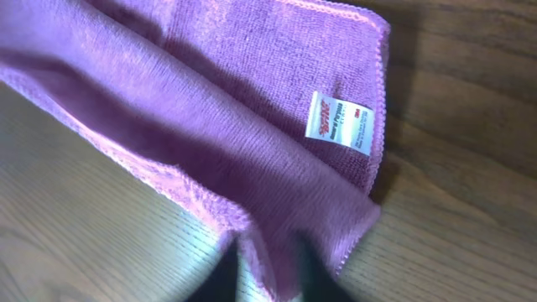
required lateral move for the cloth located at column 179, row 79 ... left
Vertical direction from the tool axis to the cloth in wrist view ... up
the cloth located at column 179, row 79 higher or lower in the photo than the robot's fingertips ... higher
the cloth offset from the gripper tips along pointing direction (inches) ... 3
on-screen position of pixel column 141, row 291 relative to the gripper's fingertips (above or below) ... below
